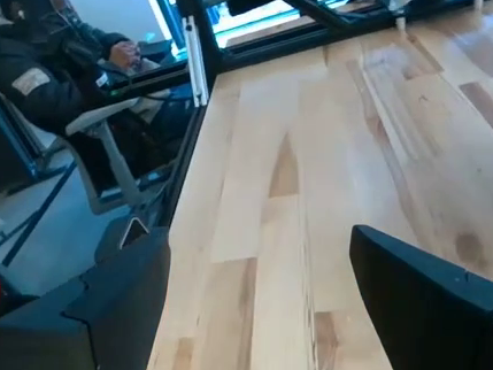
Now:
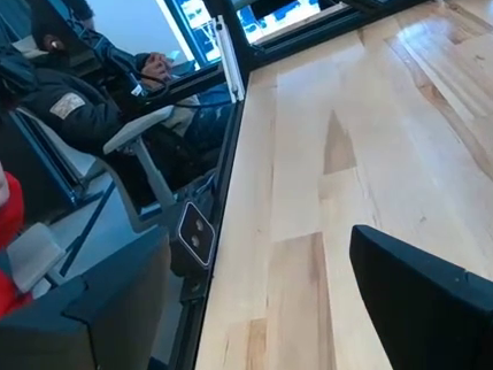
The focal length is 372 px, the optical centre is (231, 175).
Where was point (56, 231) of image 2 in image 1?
[14, 202]
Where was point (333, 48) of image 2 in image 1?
[298, 63]
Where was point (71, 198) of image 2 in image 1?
[32, 170]
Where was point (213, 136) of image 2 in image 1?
[180, 127]
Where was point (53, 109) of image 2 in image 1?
[15, 84]
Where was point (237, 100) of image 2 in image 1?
[199, 104]
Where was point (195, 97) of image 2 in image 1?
[162, 91]
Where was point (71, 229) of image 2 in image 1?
[30, 202]
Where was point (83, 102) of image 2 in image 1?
[47, 79]
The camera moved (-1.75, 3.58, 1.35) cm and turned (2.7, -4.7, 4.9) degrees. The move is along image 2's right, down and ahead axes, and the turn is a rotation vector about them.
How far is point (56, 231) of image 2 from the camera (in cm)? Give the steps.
Match in image 1: (14, 202)
Lens distortion: small
With the camera's turn undone = (14, 202) rotated by (-2.7, 4.7, -4.9) degrees = (56, 235)
Shift in y = 235 - 231 = 4 px, too small to triangulate
Estimated depth ≈ 240.4 cm
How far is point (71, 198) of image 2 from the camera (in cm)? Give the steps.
Match in image 1: (32, 170)
Lens distortion: small
With the camera's turn undone = (32, 170) rotated by (-2.7, 4.7, -4.9) degrees = (70, 202)
Shift in y = 202 - 198 = 4 px, too small to triangulate
Estimated depth ≈ 257.7 cm
